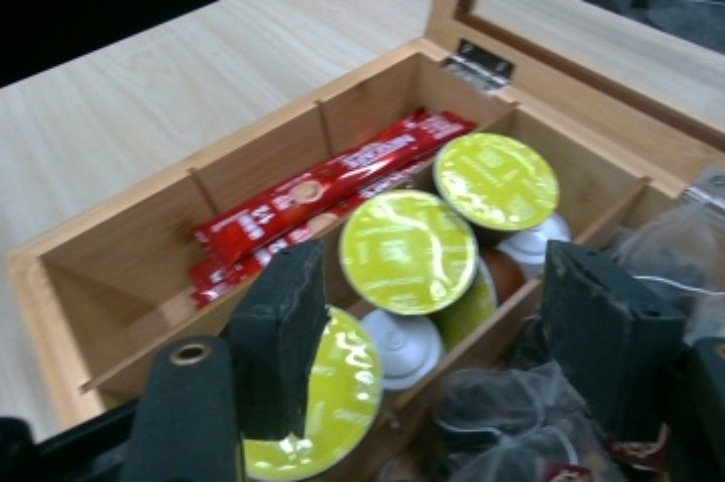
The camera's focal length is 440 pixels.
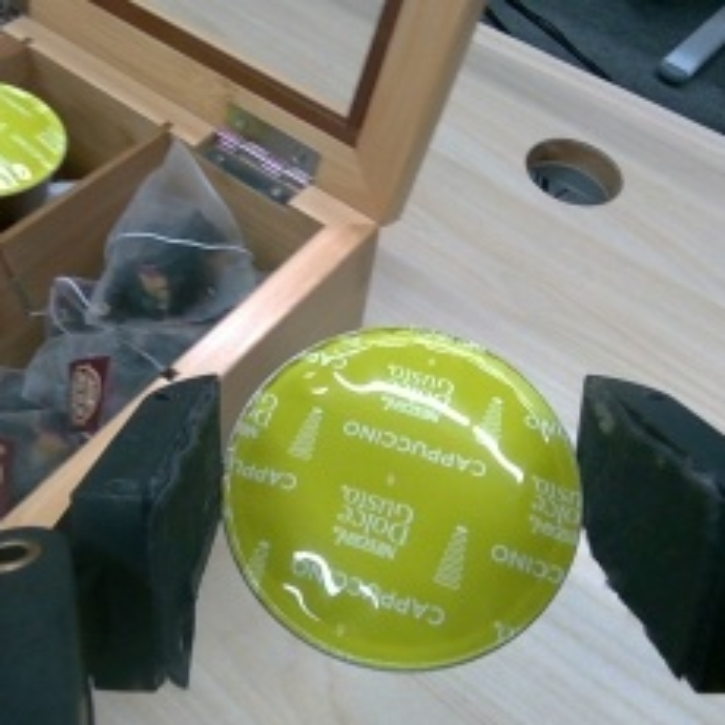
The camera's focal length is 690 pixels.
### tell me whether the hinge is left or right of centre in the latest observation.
left

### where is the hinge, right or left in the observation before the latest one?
right

